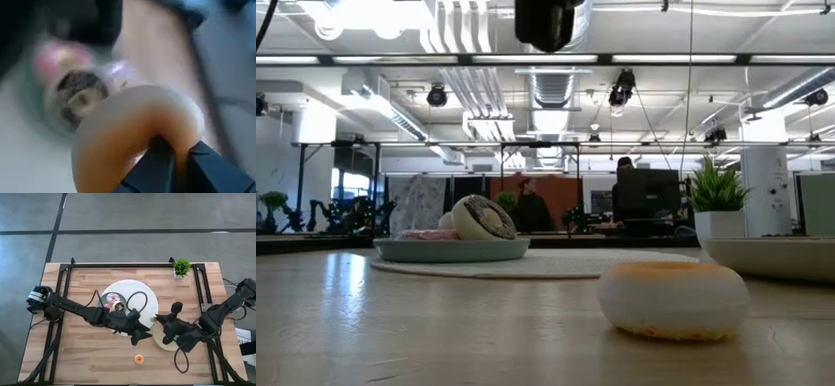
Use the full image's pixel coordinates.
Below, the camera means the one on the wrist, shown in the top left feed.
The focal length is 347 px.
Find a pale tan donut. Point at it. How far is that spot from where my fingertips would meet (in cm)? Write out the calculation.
Where the fingertips would meet: pixel (185, 158), depth ~ 10.9 cm
Pale tan donut: pixel (120, 139), depth ~ 10.1 cm
Forward = object depth - fingertip depth = 10.1 - 10.9 = -0.8 cm
Right of the fingertips ~ -2.0 cm
Down from the fingertips ~ -0.7 cm
Straight-line distance = sqrt(forward**2 + right**2 + down**2) = sqrt((-0.8)**2 + (-2.0)**2 + (-0.7)**2) = 2.3 cm
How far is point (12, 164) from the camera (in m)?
0.349
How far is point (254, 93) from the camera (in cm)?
313.1
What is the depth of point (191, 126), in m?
0.099
